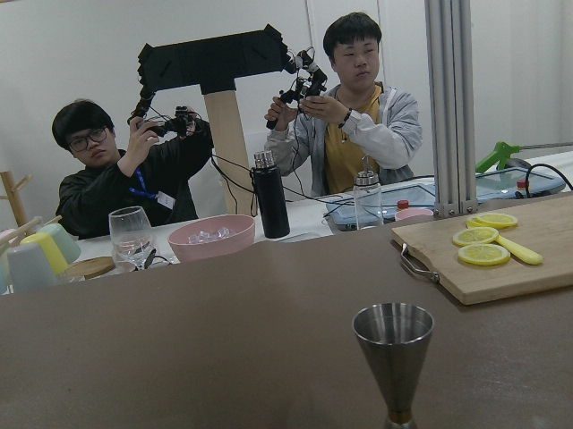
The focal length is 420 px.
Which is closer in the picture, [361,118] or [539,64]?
[361,118]

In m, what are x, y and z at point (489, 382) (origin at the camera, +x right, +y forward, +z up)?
(0.167, 0.343, -0.138)

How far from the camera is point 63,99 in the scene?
2.375 metres

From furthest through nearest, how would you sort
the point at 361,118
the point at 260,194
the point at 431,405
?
1. the point at 361,118
2. the point at 260,194
3. the point at 431,405

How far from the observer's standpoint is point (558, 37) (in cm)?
228.0

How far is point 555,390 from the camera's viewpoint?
0.323m

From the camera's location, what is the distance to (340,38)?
4.756ft

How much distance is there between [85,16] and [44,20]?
21.8 cm

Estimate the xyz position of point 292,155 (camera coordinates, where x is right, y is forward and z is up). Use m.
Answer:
(0.020, 1.598, 0.237)

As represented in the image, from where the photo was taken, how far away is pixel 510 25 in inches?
99.90

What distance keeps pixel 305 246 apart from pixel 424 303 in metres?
0.272

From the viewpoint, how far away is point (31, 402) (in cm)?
41.7

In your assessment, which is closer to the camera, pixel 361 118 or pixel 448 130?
pixel 448 130

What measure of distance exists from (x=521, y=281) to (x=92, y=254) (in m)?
1.142

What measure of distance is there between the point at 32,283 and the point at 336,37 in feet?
3.965

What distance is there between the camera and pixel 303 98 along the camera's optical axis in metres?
1.362

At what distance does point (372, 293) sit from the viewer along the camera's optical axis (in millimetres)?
521

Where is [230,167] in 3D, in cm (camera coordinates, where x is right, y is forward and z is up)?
(-17.4, 128.3, 15.2)

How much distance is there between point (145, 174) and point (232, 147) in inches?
17.17

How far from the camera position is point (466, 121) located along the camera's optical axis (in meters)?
0.675

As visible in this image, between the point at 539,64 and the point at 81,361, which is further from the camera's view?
the point at 539,64

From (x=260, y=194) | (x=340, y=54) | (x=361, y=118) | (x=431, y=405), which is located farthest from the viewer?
(x=340, y=54)

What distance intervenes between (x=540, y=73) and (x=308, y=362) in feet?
8.504
